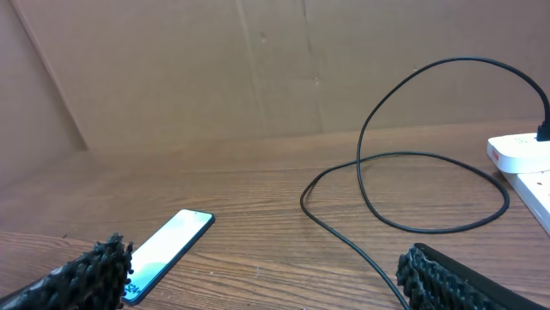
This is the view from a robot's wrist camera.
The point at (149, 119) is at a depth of 32.0 in.
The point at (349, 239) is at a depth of 13.4 in.
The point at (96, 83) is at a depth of 32.4 in.
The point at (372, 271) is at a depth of 11.6 in.
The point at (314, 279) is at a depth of 11.9 in.
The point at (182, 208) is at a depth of 19.1 in.
